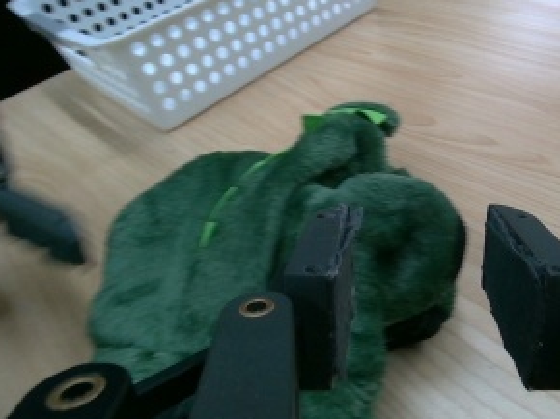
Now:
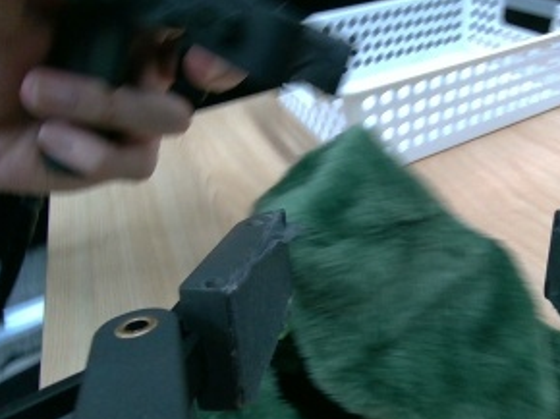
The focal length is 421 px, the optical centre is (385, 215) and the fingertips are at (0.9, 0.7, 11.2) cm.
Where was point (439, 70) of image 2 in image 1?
[203, 2]
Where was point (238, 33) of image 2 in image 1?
out of view
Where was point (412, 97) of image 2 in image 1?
[187, 35]
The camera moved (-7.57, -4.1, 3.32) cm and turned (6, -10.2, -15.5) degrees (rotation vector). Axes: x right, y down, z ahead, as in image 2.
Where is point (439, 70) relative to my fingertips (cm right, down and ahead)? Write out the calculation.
In image 1: (203, 2)
Lens distortion: small
Corrected for the turn = (203, 2) rotated by (-6, 10.2, 15.5) degrees = (343, 36)
Shift in x = 343 - 439 = -96 px
Pixels from centre = 343 - 385 = -42 px
Depth = (focal length · move right - pixels from centre · move ahead) / shift = (421 · (-7.57) - (-42) · 3.32) / (-96) = (-3186.97 - (-139.44)) / (-96) = -3047.53 / (-96) = 31.7 cm
Right of the camera = (x - centre x) · depth / focal length = (439 - 385) · 31.7 / 421 = 4.1 cm
Down from the camera = (y - centre y) · depth / focal length = (70 - 215) · 31.7 / 421 = -10.9 cm
Offset = (right, down, depth) - fingertips = (4.1, -10.9, 31.7) - (0.9, 0.7, 11.2) = (3.2, -11.6, 20.5) cm
Is that point where the fingertips would close? no
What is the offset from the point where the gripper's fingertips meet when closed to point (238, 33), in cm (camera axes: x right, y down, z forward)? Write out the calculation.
In image 1: out of view, so can't triangulate
Depth by eye ≈ 12.8 cm
Right of the camera = (x - centre x) · depth / focal length = (238 - 385) · 12.8 / 421 = -4.5 cm
Down from the camera = (y - centre y) · depth / focal length = (33 - 215) · 12.8 / 421 = -5.5 cm
Offset = (right, down, depth) - fingertips = (-4.5, -5.5, 12.8) - (0.9, 0.7, 11.2) = (-5.4, -6.2, 1.6) cm
Is that point where the fingertips would close? no
